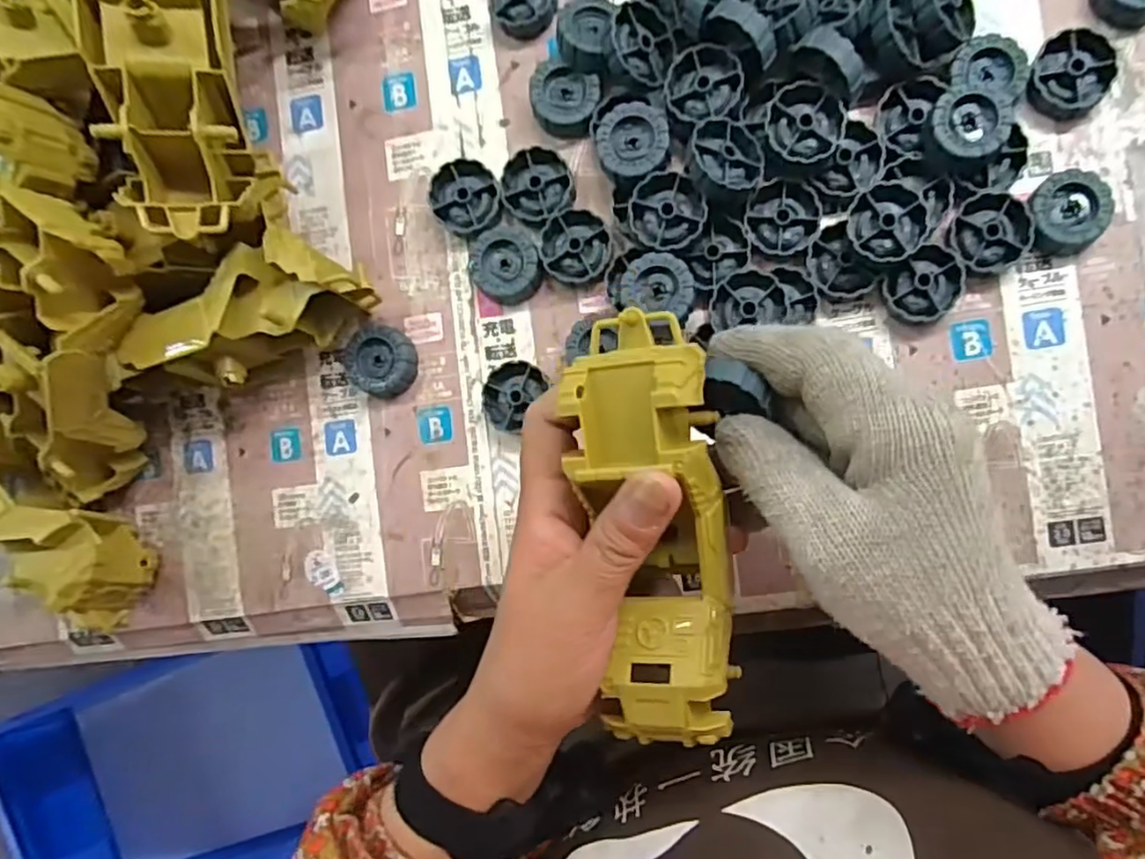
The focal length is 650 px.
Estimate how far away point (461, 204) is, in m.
0.351
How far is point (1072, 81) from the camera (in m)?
0.319
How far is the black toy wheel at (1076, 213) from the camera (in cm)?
32.7
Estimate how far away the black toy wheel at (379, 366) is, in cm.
36.8
